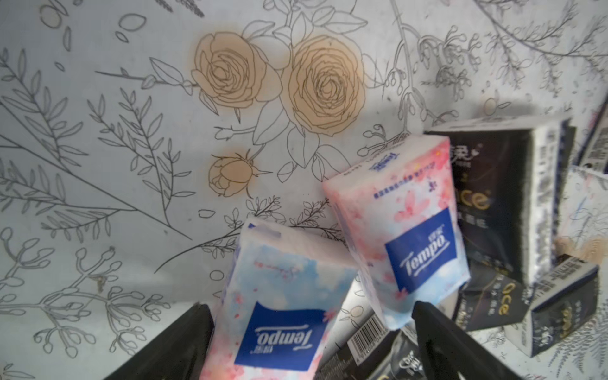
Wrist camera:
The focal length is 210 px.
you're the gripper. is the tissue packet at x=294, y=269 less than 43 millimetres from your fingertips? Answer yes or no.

Yes.

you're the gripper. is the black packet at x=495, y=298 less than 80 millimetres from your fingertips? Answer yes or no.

No.

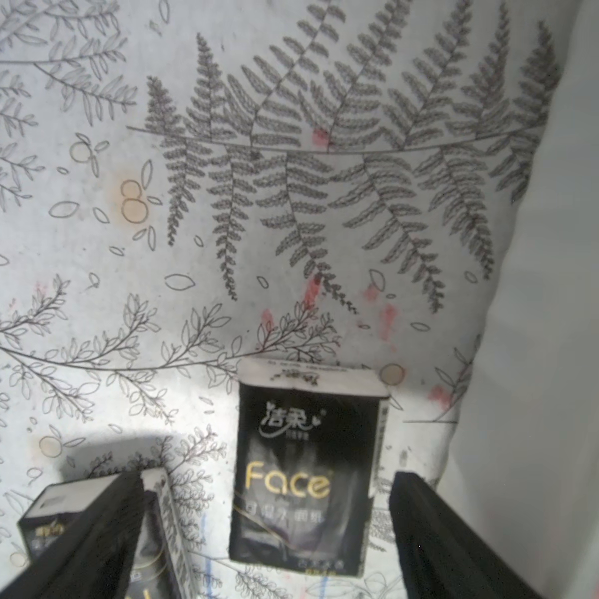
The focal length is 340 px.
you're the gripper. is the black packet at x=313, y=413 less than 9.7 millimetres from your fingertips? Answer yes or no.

No.

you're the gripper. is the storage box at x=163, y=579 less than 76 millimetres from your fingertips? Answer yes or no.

Yes.

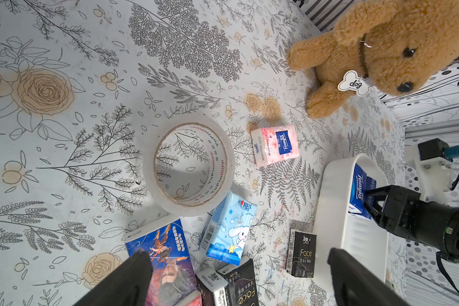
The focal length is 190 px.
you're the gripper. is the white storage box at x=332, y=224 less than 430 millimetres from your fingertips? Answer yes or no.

Yes.

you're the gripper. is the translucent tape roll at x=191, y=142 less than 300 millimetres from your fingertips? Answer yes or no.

Yes.

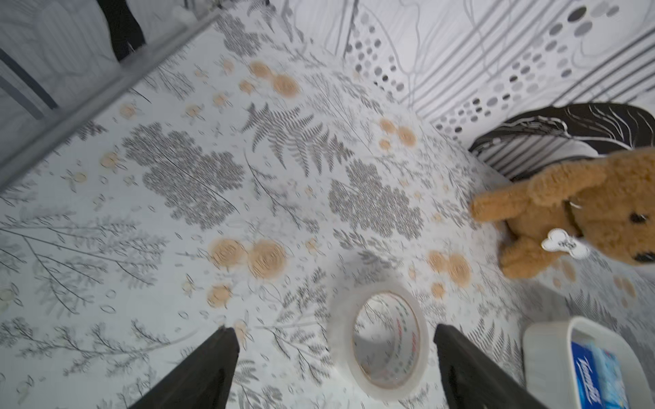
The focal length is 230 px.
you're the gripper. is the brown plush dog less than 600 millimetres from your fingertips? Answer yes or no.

Yes.

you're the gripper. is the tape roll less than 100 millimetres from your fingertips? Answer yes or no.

No.

